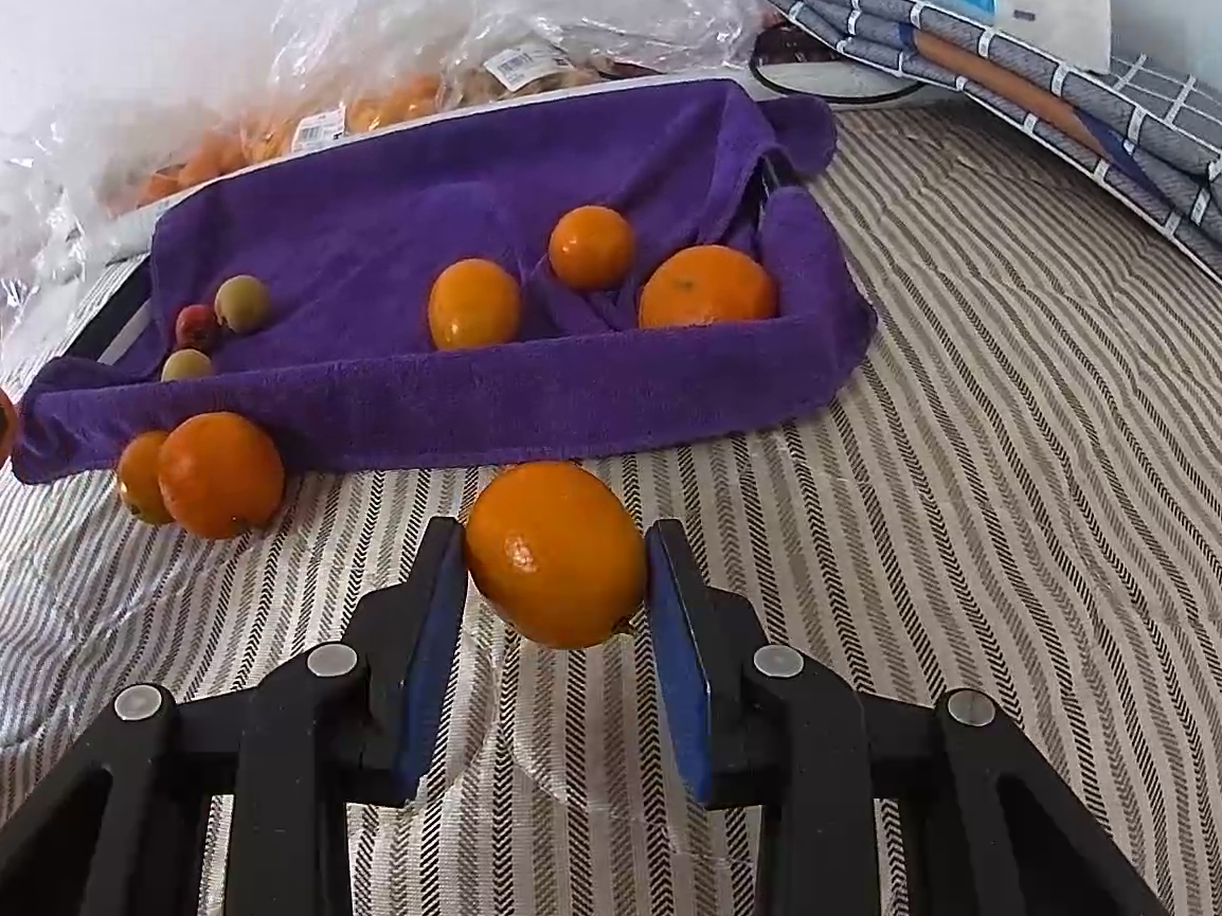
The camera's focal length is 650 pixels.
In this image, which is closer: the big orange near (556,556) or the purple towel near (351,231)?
The big orange.
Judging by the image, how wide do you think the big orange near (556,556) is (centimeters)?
About 3.5 cm.
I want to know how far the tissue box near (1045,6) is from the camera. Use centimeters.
About 25.5 cm.
